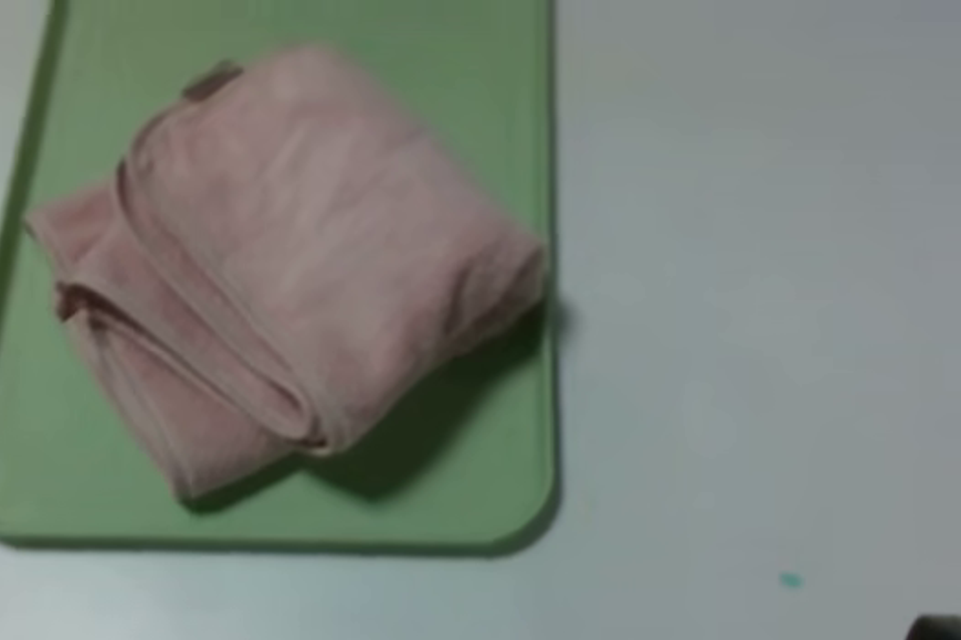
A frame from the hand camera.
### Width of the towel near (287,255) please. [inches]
7.1 inches

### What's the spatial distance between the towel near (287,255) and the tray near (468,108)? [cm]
15.1 centimeters

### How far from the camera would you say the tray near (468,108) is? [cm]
54.8 centimeters

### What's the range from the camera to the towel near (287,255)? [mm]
455 millimeters

